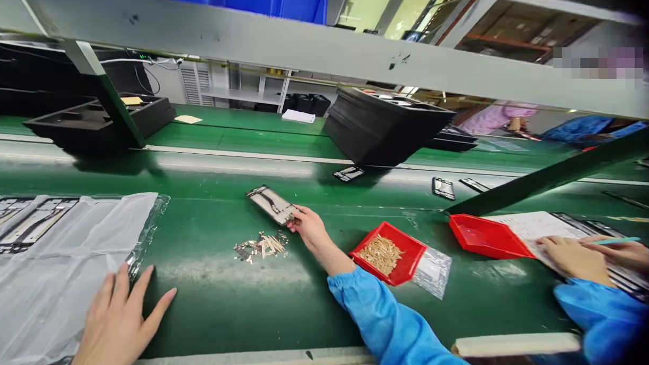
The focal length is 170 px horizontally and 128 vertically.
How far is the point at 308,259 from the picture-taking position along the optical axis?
41.1 cm

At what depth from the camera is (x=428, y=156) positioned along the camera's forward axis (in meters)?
1.275

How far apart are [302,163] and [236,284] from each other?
581 millimetres

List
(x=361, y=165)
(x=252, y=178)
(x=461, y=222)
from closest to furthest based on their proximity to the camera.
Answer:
1. (x=252, y=178)
2. (x=461, y=222)
3. (x=361, y=165)

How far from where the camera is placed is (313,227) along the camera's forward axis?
14.87 inches

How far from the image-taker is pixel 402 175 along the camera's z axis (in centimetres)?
94.0

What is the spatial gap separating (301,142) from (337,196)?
0.456 metres

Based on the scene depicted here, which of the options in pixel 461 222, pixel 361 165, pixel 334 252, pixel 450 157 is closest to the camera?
pixel 334 252

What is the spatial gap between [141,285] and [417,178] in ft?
3.524

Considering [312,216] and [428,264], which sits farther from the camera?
[428,264]

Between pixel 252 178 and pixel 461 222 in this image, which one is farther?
pixel 461 222

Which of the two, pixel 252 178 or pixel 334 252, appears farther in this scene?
pixel 252 178

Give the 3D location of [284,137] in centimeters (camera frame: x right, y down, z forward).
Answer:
(-21.5, -33.0, 88.3)

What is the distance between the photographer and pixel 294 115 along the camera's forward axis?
3.734 ft

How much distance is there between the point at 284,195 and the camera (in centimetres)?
55.1

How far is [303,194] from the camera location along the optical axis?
58.9 centimetres

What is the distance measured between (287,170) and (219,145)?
342 millimetres

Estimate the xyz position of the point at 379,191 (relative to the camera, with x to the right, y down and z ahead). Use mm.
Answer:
(198, 45, 759)

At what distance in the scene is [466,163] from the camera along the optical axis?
4.458 feet

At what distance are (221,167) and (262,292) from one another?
49.7 cm

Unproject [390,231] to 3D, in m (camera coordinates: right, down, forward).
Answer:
(0.160, 0.171, 0.522)

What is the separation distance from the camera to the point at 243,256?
0.350 meters

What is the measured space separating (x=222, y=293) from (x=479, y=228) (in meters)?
0.803
